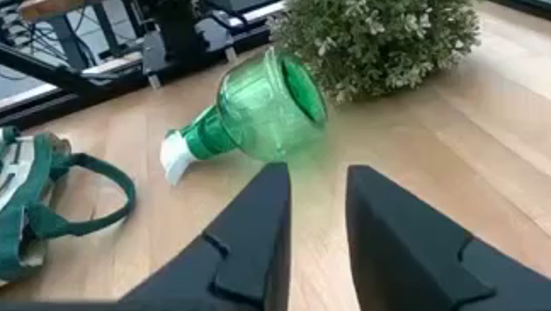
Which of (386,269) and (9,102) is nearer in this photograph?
(386,269)

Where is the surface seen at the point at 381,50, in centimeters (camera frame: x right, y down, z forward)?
(9.2, -9.2, 47.6)

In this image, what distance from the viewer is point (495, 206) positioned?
34.3cm

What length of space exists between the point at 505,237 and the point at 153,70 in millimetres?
501

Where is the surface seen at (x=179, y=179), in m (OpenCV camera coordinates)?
(-0.084, 0.020, 0.486)

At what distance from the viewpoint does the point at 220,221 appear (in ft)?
0.264

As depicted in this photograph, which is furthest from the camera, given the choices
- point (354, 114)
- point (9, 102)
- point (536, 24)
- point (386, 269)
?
point (9, 102)

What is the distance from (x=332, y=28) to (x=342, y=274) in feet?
0.743

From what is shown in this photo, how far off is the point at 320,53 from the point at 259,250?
41.9 centimetres

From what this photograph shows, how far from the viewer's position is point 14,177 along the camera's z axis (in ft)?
1.611

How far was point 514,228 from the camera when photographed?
32.4 cm

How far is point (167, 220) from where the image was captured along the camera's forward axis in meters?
0.438

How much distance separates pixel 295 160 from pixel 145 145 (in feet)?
0.621

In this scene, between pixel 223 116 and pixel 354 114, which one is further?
pixel 354 114

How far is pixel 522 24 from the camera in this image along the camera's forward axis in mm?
550

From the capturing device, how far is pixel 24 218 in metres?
0.417

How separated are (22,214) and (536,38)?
1.552ft

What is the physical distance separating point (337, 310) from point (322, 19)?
25.9 cm

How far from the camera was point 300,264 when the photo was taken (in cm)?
35.1

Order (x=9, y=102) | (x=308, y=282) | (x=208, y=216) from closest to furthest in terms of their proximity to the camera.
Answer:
1. (x=308, y=282)
2. (x=208, y=216)
3. (x=9, y=102)

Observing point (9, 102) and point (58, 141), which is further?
point (9, 102)

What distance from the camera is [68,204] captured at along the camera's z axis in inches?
19.94

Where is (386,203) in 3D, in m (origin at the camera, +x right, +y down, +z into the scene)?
(0.017, 0.007, 0.088)
